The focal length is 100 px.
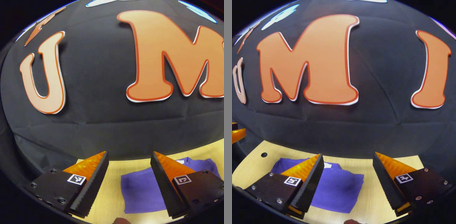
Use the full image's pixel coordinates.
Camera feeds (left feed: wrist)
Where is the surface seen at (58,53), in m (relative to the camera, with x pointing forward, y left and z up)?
(0.204, 0.164, 0.186)

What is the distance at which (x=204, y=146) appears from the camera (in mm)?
369

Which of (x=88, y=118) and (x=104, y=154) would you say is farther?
(x=88, y=118)

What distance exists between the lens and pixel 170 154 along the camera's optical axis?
0.410 metres

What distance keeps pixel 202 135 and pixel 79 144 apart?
1.873 ft

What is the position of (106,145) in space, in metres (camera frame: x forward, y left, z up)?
(0.385, 0.027, -0.153)

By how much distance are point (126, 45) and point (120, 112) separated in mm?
202

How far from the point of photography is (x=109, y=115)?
291 millimetres

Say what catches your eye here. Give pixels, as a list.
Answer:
- purple garment (144, 192)
- wooden table (113, 202)

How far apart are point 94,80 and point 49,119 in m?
0.277

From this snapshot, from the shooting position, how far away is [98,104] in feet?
0.909

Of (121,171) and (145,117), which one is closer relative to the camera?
(145,117)

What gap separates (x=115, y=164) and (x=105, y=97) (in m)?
0.418

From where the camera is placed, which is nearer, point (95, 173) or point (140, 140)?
point (95, 173)

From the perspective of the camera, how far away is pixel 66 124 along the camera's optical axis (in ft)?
1.165

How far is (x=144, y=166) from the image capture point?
0.415 meters

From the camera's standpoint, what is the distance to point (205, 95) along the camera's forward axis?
192 mm

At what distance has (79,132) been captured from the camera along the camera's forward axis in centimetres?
36.3
